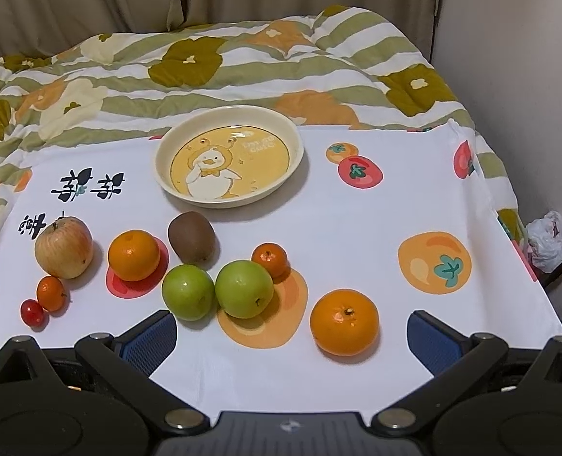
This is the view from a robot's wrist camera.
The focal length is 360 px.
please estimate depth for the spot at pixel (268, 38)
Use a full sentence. The depth of the spot at pixel (268, 38) is 1.105 m.
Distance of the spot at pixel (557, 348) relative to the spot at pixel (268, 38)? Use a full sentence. A straight line from the spot at pixel (268, 38) to the spot at pixel (557, 348) would be 1.243 m long.
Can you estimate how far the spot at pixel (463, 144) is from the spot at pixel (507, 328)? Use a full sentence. The Euclidean distance from the spot at pixel (507, 328) to the spot at pixel (463, 144) measures 0.285 m.
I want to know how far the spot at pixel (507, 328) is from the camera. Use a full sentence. Judging by eye, the spot at pixel (507, 328) is 0.286 m from the camera.
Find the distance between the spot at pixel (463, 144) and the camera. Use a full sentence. Relative to the camera, the spot at pixel (463, 144) sits at a depth of 0.466 m.
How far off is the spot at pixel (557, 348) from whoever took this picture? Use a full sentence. From the viewpoint of this photo, the spot at pixel (557, 348) is 0.067 m away.
